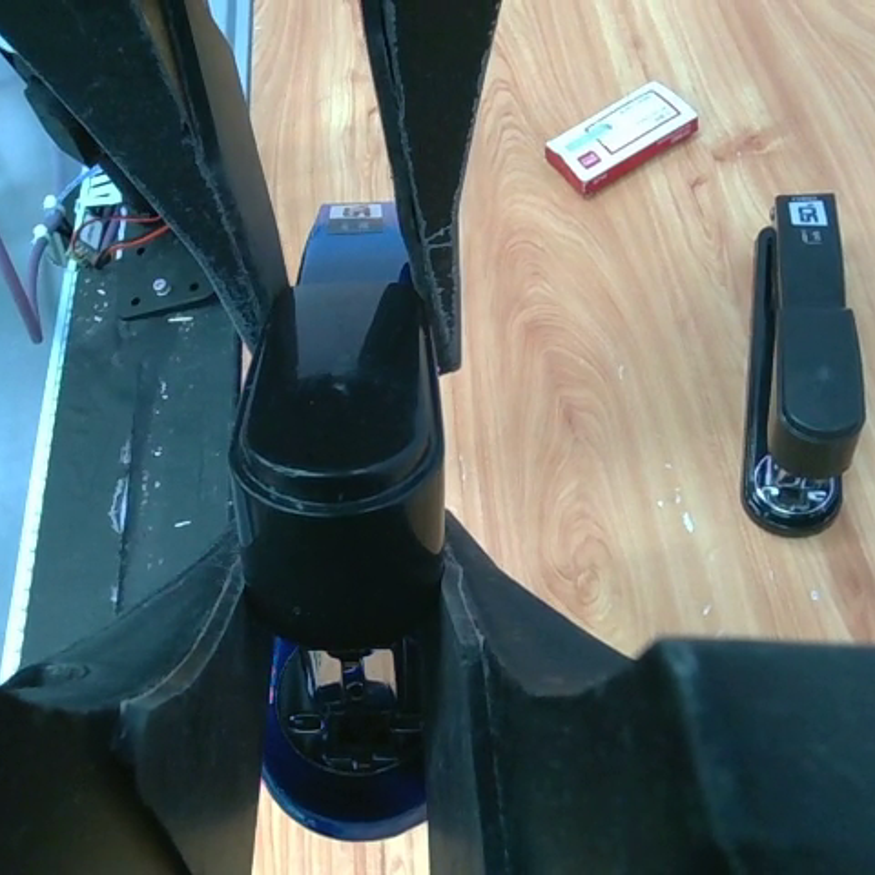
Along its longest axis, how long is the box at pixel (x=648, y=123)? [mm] 75
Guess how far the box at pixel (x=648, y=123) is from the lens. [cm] 41.6
